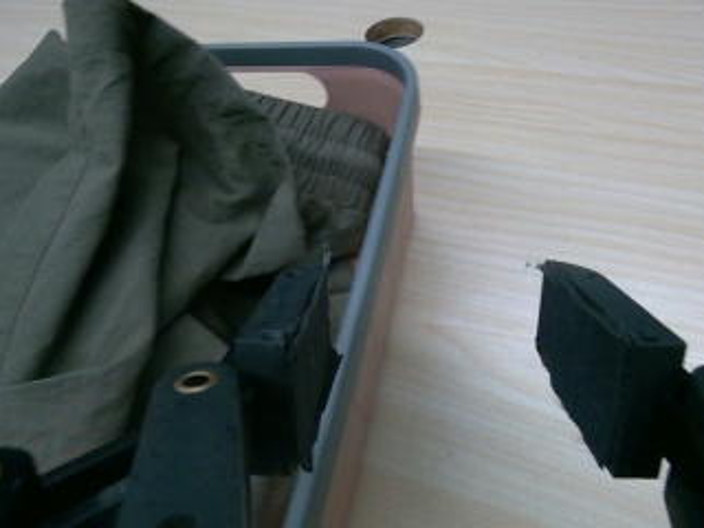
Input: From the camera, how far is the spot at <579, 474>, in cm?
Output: 18.4
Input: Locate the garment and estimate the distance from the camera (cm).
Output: <93, 221>, 15.5 cm
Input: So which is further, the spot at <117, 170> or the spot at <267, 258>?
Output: spot at <267, 258>
